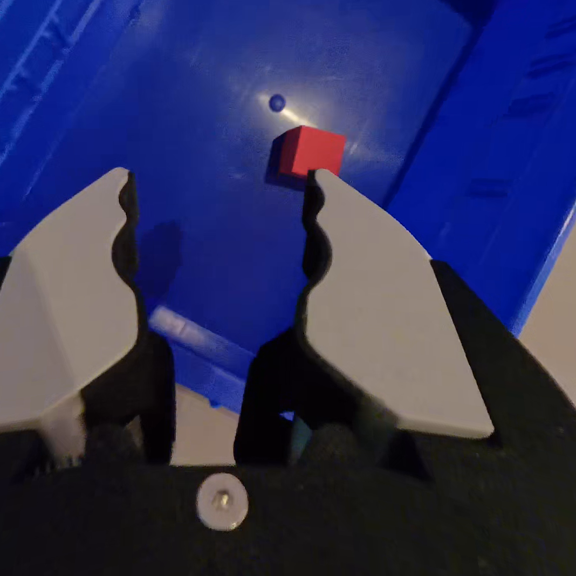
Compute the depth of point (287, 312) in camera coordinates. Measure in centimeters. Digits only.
26.4
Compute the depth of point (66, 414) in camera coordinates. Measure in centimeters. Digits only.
6.4
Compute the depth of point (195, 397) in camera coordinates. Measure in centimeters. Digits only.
25.8
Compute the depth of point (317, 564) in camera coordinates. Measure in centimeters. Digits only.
5.3
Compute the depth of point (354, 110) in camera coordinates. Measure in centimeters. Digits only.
25.1
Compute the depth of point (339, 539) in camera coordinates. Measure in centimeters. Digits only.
5.5
